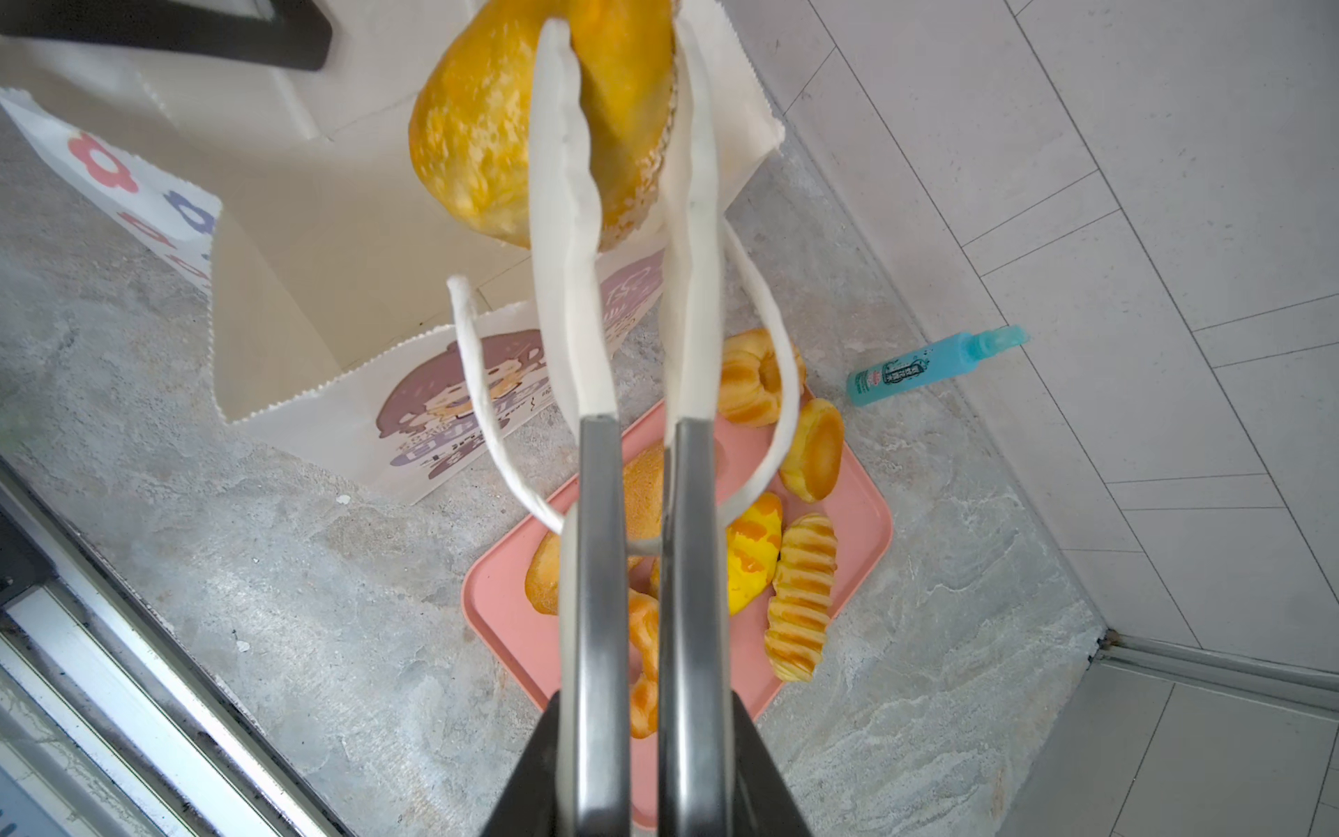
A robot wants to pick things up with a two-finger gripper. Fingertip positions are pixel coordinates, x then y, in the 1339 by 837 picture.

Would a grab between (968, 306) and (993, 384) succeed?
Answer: Yes

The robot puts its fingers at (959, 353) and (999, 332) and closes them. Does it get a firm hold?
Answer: Yes

